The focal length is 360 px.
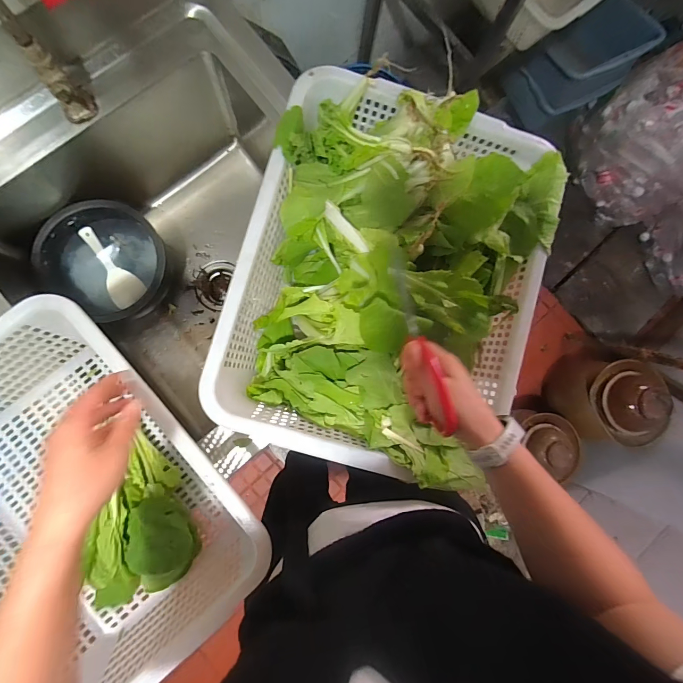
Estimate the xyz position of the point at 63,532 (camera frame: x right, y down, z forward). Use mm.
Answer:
(-206, 141, 264)

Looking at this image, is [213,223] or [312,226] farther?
[213,223]

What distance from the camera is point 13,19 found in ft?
1.45

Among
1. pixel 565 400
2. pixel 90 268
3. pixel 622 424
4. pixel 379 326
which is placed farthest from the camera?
pixel 565 400

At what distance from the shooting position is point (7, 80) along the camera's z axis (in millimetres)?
535

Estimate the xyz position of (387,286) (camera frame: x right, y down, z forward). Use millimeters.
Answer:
(58, -69, 453)

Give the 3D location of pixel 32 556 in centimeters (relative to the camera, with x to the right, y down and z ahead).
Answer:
(-22.0, 15.4, 25.5)

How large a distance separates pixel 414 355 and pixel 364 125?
1.254 feet

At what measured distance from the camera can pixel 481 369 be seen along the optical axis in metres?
0.51

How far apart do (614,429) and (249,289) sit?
130.9 centimetres

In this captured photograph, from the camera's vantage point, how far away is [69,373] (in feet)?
1.76

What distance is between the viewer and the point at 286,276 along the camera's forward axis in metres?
0.56

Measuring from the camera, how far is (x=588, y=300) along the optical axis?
1543 millimetres

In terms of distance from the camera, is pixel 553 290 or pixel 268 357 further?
pixel 553 290

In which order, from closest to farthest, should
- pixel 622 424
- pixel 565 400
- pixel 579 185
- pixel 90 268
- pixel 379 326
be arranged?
pixel 379 326 → pixel 90 268 → pixel 622 424 → pixel 565 400 → pixel 579 185

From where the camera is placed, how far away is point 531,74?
120.6cm

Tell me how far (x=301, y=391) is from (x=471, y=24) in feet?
4.91

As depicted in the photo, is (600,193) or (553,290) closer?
(600,193)

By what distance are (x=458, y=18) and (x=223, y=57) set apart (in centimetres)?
109.7

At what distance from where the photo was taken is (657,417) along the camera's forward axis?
1.11 metres

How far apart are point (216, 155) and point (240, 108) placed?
0.435 feet

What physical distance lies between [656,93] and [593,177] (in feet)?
0.96

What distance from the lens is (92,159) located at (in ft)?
2.32
